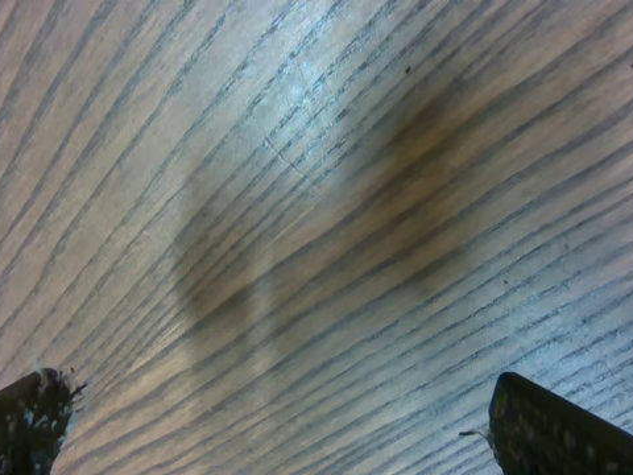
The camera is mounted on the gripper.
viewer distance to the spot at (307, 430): 151 mm
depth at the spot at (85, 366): 158 mm
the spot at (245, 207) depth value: 130 mm
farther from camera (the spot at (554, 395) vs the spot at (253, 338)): the spot at (253, 338)
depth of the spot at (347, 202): 125 mm
